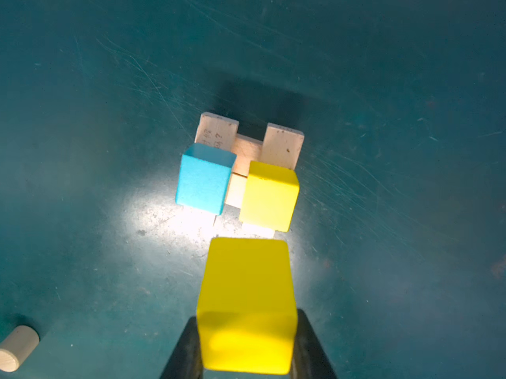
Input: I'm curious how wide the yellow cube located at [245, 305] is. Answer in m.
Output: 0.029
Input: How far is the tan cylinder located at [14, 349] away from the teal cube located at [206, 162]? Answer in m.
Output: 0.303
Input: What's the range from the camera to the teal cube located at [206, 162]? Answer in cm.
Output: 15.1
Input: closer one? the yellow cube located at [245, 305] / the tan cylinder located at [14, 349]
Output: yellow cube
